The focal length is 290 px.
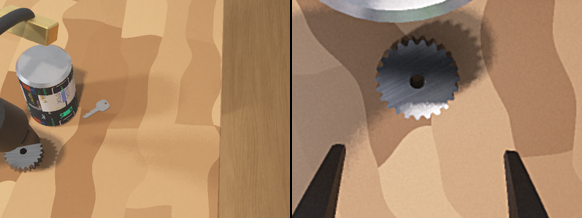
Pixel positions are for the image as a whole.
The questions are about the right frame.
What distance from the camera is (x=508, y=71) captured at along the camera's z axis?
20.0 centimetres

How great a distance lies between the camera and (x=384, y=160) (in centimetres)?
22.8

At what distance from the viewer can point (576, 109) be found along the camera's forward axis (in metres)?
0.22

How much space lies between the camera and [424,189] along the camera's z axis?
0.798 ft

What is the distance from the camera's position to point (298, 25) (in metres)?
0.18
